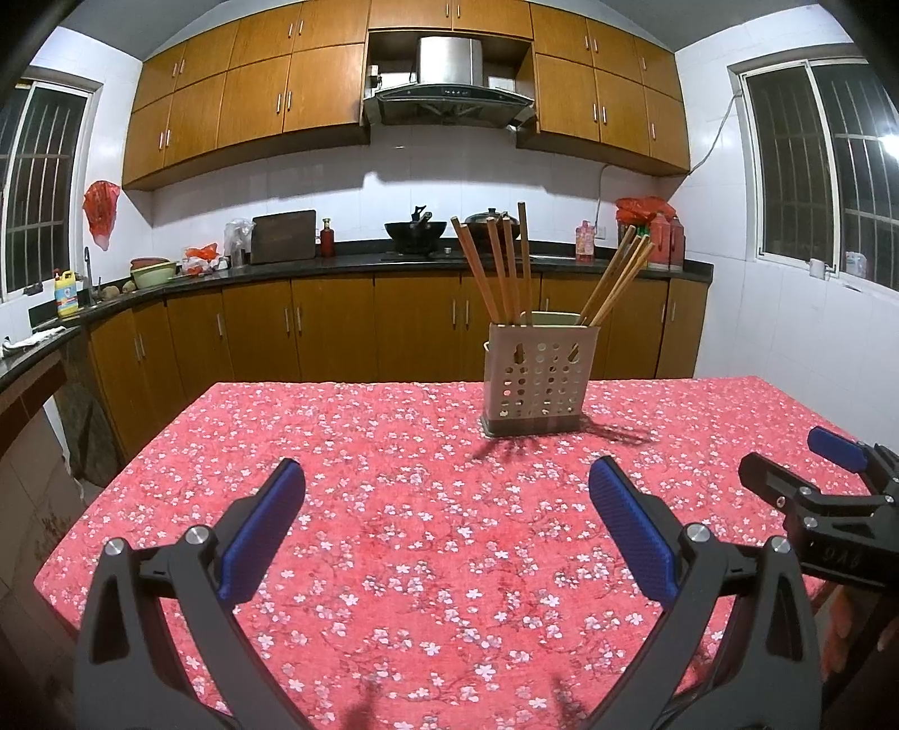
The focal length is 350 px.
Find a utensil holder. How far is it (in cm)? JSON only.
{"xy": [535, 368], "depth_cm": 39.8}
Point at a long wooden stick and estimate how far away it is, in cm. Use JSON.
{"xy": [485, 290], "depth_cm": 34.6}
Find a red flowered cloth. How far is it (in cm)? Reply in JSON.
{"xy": [448, 579], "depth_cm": 22.8}
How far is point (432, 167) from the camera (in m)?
1.812
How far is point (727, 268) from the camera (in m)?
1.476
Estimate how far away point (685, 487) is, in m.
0.306
